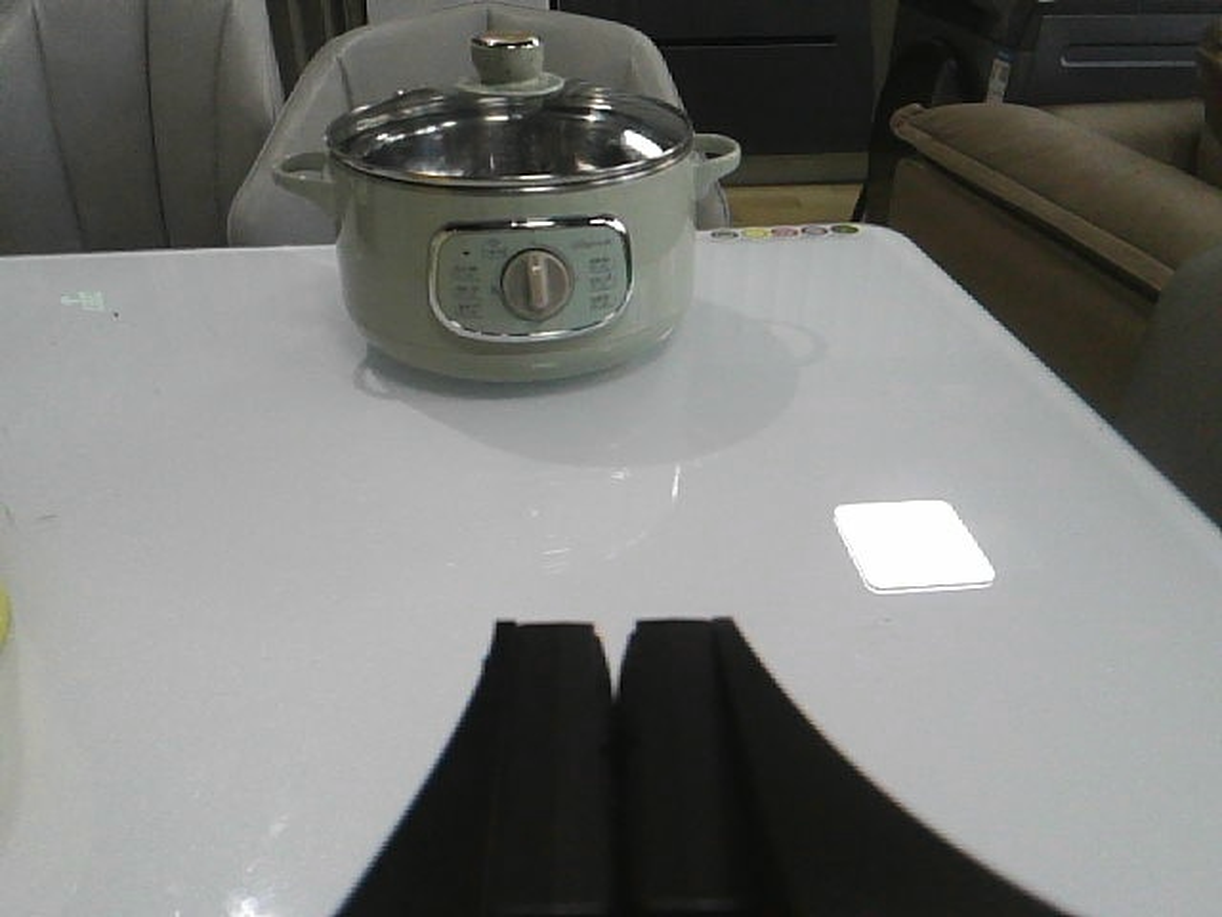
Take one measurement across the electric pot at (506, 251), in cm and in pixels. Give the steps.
True size ≈ 26.0 cm
Opposite edges: (358, 323), (681, 109)
Size in the image = sqrt((681 - 358)^2 + (323 - 109)^2) = 387 px
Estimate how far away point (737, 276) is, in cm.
77.9
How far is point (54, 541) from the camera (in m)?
0.48
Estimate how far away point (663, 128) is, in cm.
62.2
